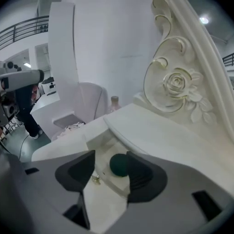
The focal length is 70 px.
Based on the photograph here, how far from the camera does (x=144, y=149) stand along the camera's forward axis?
10.6cm

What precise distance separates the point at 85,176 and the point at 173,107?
8.75 inches

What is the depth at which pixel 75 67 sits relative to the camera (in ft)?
1.793

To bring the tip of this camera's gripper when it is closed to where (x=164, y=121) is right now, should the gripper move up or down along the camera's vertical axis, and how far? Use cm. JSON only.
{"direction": "up", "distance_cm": 4.2}

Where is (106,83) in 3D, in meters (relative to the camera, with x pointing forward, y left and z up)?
(0.351, 0.054, 0.184)

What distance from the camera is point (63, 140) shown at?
21.0 cm

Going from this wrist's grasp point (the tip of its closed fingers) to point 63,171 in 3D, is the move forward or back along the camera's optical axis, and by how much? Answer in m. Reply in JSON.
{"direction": "back", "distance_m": 0.069}

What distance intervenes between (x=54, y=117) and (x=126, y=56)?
86.2 centimetres

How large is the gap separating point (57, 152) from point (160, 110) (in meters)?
0.351

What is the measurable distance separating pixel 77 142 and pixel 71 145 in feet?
0.079

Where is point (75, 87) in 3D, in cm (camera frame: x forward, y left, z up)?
(63.4, 44.2, 32.3)

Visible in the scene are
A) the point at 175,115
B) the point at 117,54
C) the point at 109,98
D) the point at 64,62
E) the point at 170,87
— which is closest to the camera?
the point at 170,87

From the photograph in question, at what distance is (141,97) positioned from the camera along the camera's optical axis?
207 mm

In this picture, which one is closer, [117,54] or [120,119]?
[120,119]

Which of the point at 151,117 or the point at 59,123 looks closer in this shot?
the point at 151,117

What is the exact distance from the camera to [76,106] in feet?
2.244

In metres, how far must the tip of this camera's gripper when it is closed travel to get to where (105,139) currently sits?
0.074

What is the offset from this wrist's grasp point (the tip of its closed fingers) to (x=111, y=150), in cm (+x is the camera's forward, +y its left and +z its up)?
(7.6, -0.1, -4.1)

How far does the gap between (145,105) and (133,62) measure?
0.158 m

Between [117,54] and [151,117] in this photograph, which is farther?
[117,54]

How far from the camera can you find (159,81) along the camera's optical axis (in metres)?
0.148

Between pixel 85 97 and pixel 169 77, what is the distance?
1.864 feet

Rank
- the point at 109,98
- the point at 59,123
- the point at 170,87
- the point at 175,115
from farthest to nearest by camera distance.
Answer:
the point at 59,123 → the point at 109,98 → the point at 175,115 → the point at 170,87

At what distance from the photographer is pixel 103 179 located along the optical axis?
0.418ft

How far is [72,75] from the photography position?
563 mm

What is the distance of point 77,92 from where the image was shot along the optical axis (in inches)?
24.93

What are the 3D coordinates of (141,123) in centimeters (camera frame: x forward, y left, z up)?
(16.1, -6.0, -1.5)
